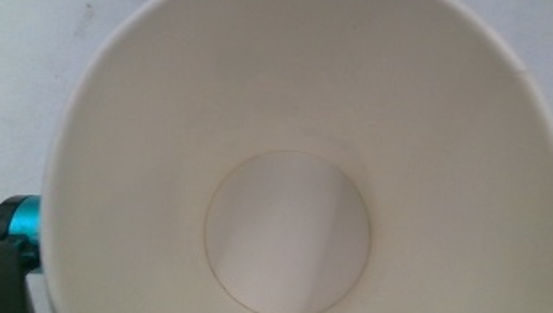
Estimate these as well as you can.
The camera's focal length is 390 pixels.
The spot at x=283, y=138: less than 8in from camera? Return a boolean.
True

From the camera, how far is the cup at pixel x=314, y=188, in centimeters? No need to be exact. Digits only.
13

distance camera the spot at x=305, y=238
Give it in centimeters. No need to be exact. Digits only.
13

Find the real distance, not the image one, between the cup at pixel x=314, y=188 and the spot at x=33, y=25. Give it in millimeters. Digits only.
124

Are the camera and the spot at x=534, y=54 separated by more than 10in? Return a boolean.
False

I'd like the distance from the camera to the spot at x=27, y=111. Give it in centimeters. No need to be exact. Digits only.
14

